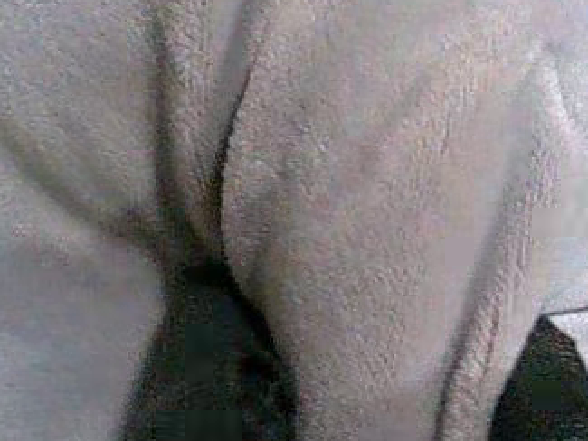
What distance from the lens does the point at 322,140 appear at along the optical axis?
71mm

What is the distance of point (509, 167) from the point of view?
0.07 metres

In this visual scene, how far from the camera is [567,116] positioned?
76mm

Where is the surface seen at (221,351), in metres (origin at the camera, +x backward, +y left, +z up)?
(-0.073, 0.007, -0.013)

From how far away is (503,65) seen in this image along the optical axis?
7.5 cm

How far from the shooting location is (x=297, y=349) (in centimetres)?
7.1

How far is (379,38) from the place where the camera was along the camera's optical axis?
73mm

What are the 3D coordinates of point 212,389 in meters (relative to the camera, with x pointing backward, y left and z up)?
(-0.068, 0.008, -0.016)

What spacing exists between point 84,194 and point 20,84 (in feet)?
0.05

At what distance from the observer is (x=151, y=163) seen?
0.268 feet

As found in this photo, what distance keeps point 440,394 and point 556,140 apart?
29mm

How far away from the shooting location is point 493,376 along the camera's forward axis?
6.7cm

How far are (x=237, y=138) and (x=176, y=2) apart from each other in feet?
0.05

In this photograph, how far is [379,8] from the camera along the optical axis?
74 millimetres

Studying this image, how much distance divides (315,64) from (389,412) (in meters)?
0.03

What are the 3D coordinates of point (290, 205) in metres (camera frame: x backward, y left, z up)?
(-0.072, 0.000, 0.001)

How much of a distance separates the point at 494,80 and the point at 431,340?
2.7 centimetres
